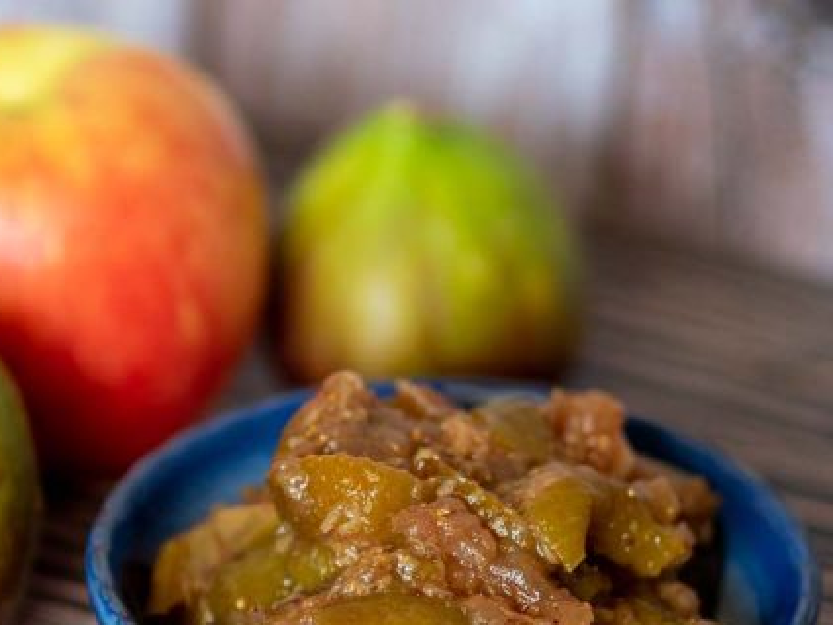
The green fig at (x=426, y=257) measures 54 millimeters across.
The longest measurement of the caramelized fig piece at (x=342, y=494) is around 21 millimeters.
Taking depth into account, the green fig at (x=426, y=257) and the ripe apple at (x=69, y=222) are 68 millimeters apart.
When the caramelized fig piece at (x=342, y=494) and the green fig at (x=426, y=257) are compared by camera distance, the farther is the green fig.
